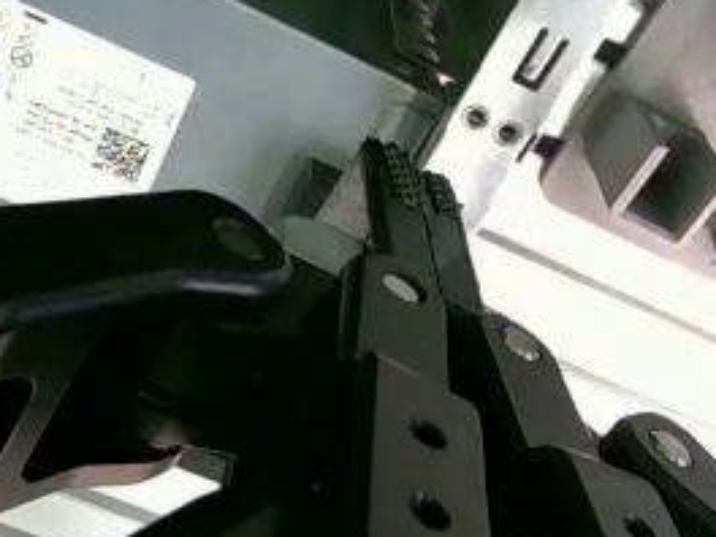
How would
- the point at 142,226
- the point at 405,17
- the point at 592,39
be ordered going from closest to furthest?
the point at 142,226 → the point at 592,39 → the point at 405,17

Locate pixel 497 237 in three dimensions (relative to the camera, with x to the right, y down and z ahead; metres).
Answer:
(0.053, -0.012, 0.412)

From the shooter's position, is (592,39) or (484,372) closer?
(484,372)

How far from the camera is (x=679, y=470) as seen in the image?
11.6 centimetres

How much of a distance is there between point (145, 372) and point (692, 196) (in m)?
0.286

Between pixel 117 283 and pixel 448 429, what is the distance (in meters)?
0.033

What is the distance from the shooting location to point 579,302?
42.8 centimetres

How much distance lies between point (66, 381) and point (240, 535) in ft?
0.090

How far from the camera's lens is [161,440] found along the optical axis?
0.110 metres

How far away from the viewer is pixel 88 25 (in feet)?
0.676

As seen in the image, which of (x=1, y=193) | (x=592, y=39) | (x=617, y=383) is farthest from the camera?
(x=617, y=383)

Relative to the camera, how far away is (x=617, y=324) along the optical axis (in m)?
0.433

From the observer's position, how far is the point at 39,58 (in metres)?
0.209

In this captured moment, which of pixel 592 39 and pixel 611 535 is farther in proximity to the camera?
pixel 592 39

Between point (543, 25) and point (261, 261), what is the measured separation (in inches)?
3.83

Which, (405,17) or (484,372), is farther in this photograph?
(405,17)

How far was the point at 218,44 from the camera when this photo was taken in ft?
0.683

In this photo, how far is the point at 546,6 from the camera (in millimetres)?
190

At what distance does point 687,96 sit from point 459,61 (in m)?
0.167

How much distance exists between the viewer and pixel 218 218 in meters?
0.118

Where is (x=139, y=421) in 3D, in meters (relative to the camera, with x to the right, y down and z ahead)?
(-0.022, 0.016, 0.109)

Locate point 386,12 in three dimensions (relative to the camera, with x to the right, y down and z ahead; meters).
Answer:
(0.006, -0.058, 0.245)

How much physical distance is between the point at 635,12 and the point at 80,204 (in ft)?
0.978
